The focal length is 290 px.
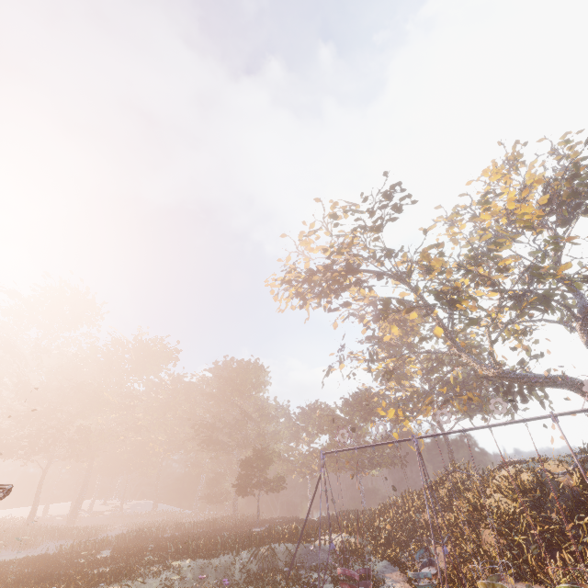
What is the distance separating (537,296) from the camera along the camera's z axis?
76.6ft

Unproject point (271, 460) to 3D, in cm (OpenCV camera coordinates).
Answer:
(-300, 2221, 3916)

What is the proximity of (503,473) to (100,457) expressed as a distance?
8595 centimetres

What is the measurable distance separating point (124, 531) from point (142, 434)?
18.6 m

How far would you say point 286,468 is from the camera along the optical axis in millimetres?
59250

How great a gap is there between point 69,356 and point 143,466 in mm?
37278

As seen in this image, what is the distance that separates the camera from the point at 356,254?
25.6 meters

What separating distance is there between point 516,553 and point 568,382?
13182mm

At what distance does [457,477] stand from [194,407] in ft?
212

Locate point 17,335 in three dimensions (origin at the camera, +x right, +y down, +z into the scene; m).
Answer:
(-51.00, 7.72, 54.31)

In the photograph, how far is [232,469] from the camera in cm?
6950

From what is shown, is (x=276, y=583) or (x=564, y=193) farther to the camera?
(x=564, y=193)

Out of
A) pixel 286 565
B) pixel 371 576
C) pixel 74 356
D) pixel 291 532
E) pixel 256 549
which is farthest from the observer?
pixel 74 356

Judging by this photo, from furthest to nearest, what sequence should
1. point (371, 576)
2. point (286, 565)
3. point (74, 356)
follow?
point (74, 356) → point (286, 565) → point (371, 576)

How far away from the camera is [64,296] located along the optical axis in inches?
2290

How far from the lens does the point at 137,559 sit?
1906 centimetres

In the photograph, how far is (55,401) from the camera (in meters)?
52.2

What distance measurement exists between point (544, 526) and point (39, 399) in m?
61.9

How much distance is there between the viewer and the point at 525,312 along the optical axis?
2556cm

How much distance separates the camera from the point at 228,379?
184 feet

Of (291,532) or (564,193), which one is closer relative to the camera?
(291,532)

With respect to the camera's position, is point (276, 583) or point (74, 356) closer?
point (276, 583)

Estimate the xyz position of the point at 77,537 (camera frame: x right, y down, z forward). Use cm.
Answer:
(-2854, 3206, 3878)
